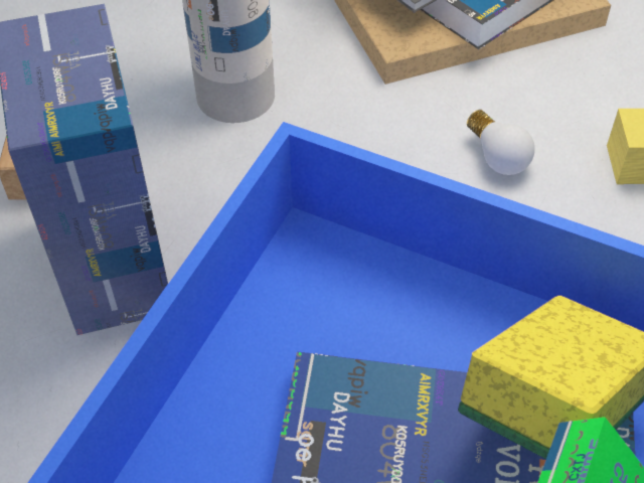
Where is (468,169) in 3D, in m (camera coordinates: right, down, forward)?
(0.106, -0.052, 0.711)

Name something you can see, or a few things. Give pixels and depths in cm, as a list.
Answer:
- box (81, 163): 51.3 cm
- sponge (558, 373): 50.2 cm
- bulb (502, 143): 68.2 cm

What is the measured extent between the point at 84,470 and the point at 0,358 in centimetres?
13.1

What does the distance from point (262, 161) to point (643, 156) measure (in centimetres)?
26.7

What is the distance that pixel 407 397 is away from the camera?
0.572 meters

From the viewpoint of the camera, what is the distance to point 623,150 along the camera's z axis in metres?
0.684

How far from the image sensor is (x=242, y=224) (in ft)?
1.994

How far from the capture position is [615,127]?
70.2 centimetres

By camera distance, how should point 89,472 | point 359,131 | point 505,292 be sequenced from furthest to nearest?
point 359,131 → point 505,292 → point 89,472

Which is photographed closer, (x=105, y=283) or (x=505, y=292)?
(x=105, y=283)

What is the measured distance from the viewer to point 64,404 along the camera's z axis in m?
0.596

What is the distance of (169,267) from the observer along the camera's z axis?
2.161 ft

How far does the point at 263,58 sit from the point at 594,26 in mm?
285

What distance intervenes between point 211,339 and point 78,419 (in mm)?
129

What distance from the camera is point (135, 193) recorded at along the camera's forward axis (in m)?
0.541

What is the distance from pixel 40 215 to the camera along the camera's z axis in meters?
0.534

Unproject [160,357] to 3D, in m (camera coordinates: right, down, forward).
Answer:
(-0.091, 0.066, 0.562)
